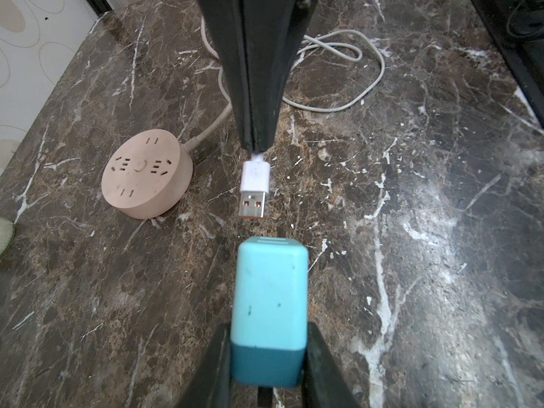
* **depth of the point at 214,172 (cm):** 26.7
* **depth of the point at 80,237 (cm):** 27.1
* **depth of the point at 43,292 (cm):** 24.9
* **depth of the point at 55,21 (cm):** 48.8
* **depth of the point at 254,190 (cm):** 11.2
